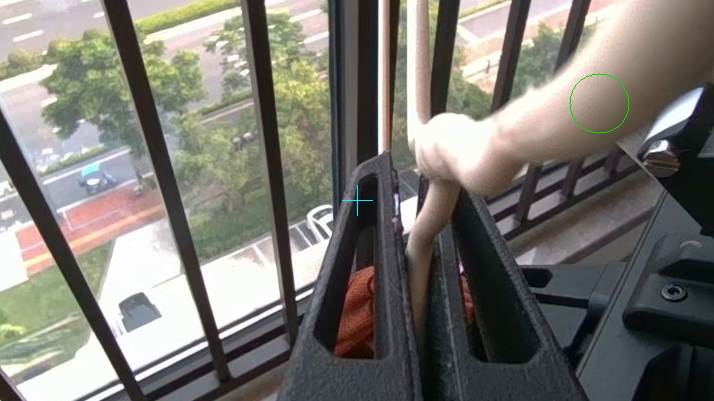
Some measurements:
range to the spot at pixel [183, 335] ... 84.7 centimetres
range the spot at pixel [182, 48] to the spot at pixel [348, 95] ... 21.5 centimetres
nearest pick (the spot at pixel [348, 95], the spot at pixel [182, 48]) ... The spot at pixel [182, 48]
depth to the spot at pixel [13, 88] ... 51.4 centimetres
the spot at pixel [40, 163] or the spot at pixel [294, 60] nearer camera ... The spot at pixel [40, 163]
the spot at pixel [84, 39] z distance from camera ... 52.1 centimetres
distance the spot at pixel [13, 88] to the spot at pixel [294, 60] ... 27.0 centimetres
